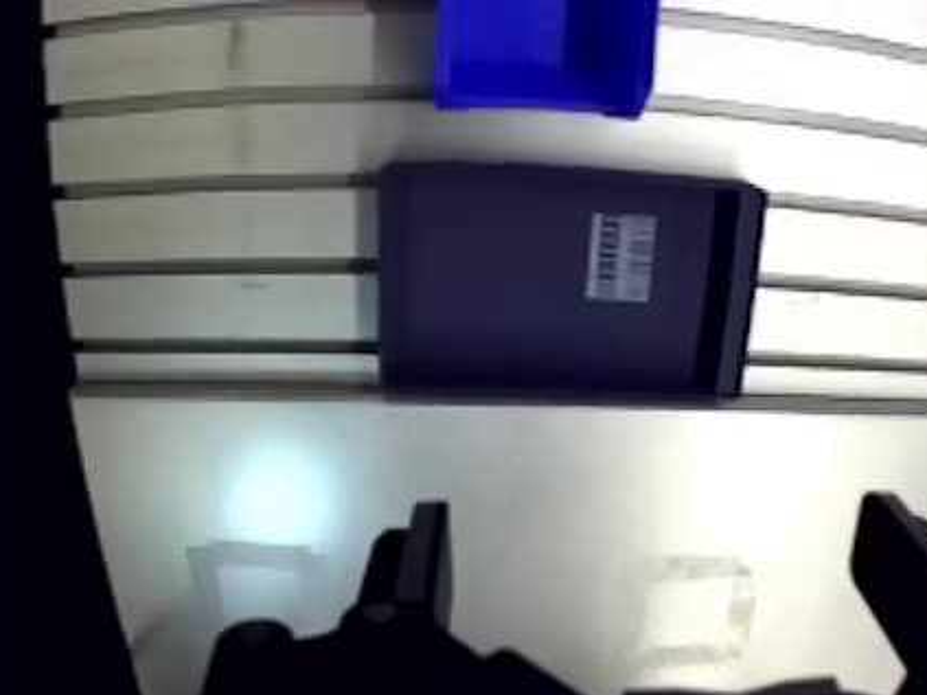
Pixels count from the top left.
What width must the gripper clear to close on the white barcode label? Answer in a sentence.
My estimate is 37 mm.
Can you tell how far the white barcode label is from the camera? Tell me briefly.
Somewhere near 463 mm.
Give me the range from the camera to the blue bin at [531, 53]. Answer in a sentence.
I'd estimate 423 mm.
